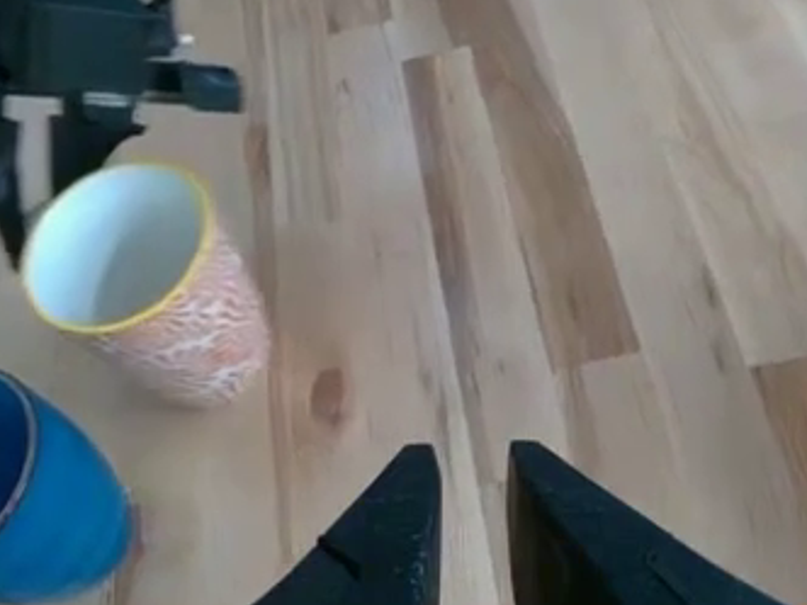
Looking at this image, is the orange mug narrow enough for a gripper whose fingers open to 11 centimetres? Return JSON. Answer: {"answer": true}
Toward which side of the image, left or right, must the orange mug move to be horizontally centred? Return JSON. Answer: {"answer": "right"}
